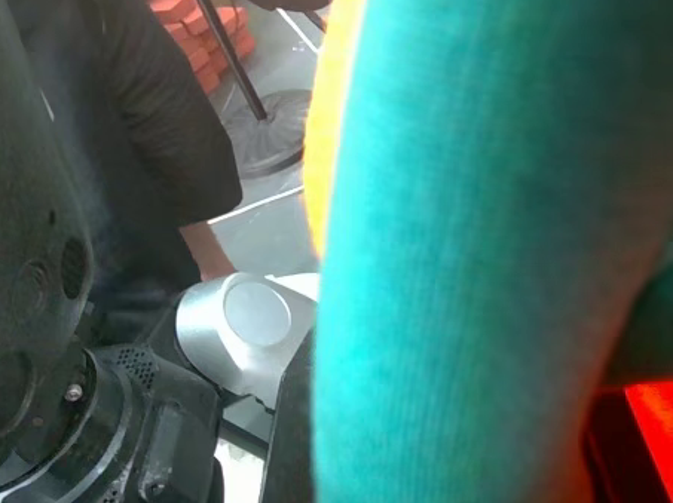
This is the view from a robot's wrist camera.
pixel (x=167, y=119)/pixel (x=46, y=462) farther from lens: pixel (x=167, y=119)
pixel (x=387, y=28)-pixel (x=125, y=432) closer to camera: pixel (x=387, y=28)
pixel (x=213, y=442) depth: 13.6 inches
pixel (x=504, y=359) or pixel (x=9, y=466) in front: pixel (x=504, y=359)
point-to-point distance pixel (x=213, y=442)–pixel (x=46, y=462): 4.0 inches
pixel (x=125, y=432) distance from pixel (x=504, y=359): 10.9 inches
